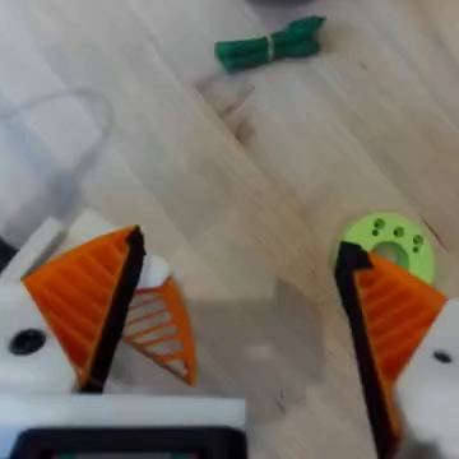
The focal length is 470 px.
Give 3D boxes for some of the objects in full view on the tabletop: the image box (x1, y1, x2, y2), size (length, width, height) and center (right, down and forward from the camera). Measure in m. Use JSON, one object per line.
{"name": "green bundled cable", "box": [214, 17, 325, 73], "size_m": [0.099, 0.028, 0.028], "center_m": [0.037, -0.166, 0.427]}

